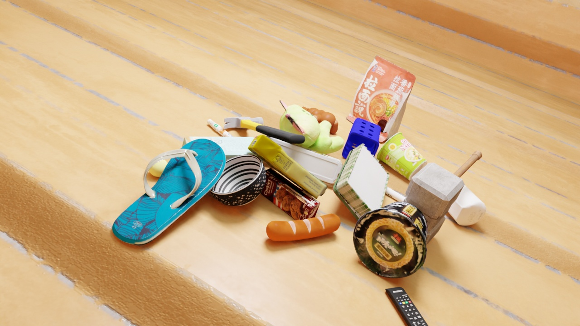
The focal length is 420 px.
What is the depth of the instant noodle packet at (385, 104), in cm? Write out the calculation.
Endpoints: (413, 74), (379, 142)
Actual size ≈ 23.4 cm
Size in the image = √((413 - 379)² + (142 - 74)²) = 76 px
Distance from the camera = focal length × actual size / size in the image = 420 × 23.4 / 76 = 129.3 cm
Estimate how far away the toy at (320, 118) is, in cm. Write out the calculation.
Endpoints: (304, 106), (334, 134)
Actual size ≈ 12.3 cm
Size in the image = √((334 - 304)² + (134 - 106)²) = 41 px
Distance from the camera = focal length × actual size / size in the image = 420 × 12.3 / 41 = 126.0 cm
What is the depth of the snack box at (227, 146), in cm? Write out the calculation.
Endpoints: (183, 144), (250, 144)
Actual size ≈ 15.4 cm
Size in the image = 250 - 183 = 67 px
Distance from the camera = focal length × actual size / size in the image = 420 × 15.4 / 67 = 96.5 cm
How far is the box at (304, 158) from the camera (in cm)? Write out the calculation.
Endpoints: (270, 138), (342, 165)
Actual size ≈ 18.7 cm
Size in the image = √((342 - 270)² + (165 - 138)²) = 77 px
Distance from the camera = focal length × actual size / size in the image = 420 × 18.7 / 77 = 102.0 cm
